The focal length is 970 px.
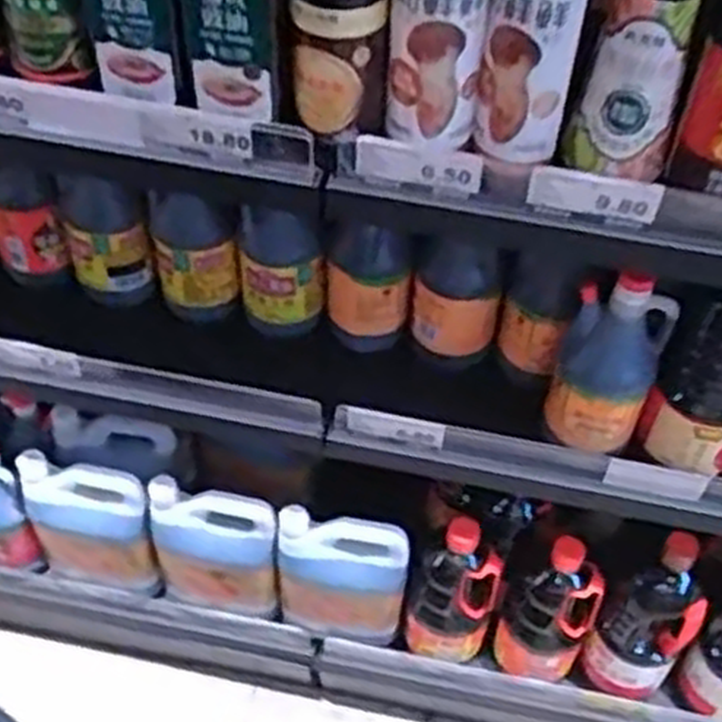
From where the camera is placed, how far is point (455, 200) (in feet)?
2.33

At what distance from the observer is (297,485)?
1245 millimetres

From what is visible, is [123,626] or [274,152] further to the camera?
[123,626]

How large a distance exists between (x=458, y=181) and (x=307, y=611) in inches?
24.49

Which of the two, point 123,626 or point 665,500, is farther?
point 123,626

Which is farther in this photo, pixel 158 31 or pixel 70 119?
pixel 70 119

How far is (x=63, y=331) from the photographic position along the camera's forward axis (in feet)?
3.46

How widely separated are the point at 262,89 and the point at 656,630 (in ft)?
2.32

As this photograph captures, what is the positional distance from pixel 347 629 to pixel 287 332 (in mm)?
381

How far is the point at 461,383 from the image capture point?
967 mm

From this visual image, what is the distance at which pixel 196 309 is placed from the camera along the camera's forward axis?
3.321 feet

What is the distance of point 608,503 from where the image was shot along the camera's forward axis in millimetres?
922

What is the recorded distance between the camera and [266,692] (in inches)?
50.75

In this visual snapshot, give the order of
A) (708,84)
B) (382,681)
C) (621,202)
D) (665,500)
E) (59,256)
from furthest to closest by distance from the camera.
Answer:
(382,681) > (59,256) > (665,500) > (621,202) > (708,84)

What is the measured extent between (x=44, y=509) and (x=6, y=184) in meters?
0.37

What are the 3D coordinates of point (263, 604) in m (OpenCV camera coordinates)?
(-0.116, 0.292, 1.152)

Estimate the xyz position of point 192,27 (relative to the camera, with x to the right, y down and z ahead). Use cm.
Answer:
(-11.2, -22.0, 66.5)

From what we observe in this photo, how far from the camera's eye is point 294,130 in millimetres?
704

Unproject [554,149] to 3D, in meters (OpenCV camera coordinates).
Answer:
(0.136, -0.147, 0.686)

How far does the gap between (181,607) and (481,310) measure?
555 millimetres

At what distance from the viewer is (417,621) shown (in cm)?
110.3

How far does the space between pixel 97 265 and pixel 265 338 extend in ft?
0.60

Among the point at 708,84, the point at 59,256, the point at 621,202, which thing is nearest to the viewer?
the point at 708,84
